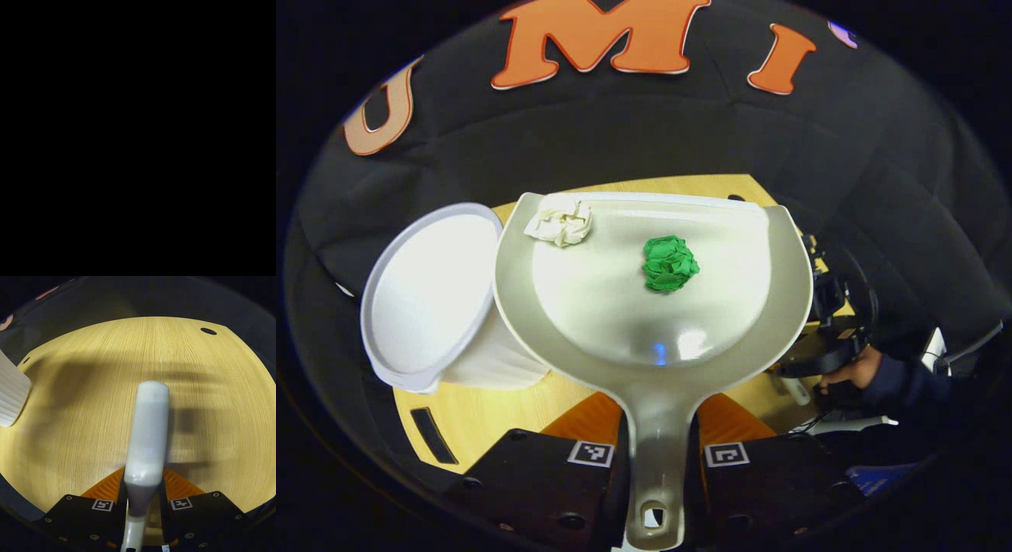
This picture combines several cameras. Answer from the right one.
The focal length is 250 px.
**Question:** Which is farther away in this picture, the point at column 589, row 416 or the point at column 698, row 346?
**Answer:** the point at column 698, row 346

**Question:** How far away does the point at column 624, row 433 sit from the point where this was shot? Round it.
**Answer:** about 0.08 meters

**Question:** Distance from the point at column 630, row 417 to the point at column 711, row 417? Round it.
**Answer:** about 0.04 meters

**Question:** What is the direct line distance between the point at column 584, row 412 and the point at column 732, row 431? Round it.
**Answer:** about 0.07 meters

**Question:** What's the distance from my viewpoint to the point at column 584, row 412? Round it.
**Answer:** about 0.09 meters

**Question:** Work out how far the point at column 630, row 417 is from the camera's viewpoint. Round it.
**Answer:** about 0.09 meters

**Question:** Checking: how far is the point at column 711, row 417 from my camera right now? Round it.
**Answer:** about 0.09 meters

